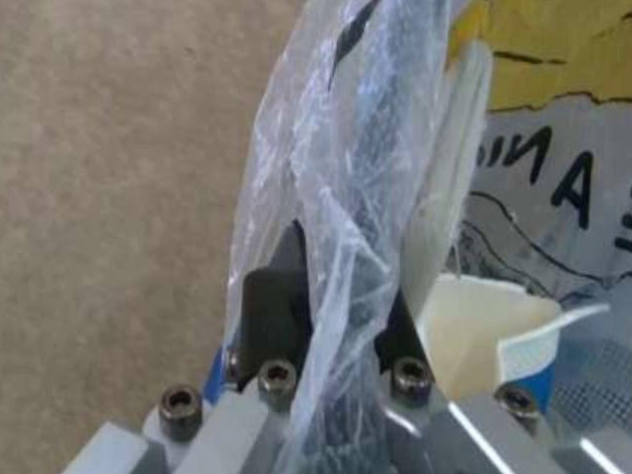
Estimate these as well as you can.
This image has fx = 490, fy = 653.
What's the camera's distance to the point at (x=272, y=292)? In centimetres, please. Answer in JSON.
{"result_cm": 11.8}
What's the camera's distance to the point at (x=0, y=384)? In centimetres, please. Answer in JSON.
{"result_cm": 32.5}
What's the camera's distance to the point at (x=526, y=76)? In centimetres, please. Answer in JSON.
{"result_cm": 19.2}
What's the camera's distance to the point at (x=42, y=230)? In centimetres, please. Answer in JSON.
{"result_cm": 37.5}
What's the camera's distance to the point at (x=628, y=145)? In centimetres, please. Answer in JSON.
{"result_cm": 19.2}
What's the camera's distance to the point at (x=47, y=34)? In centimetres, please. Answer in JSON.
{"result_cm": 44.8}
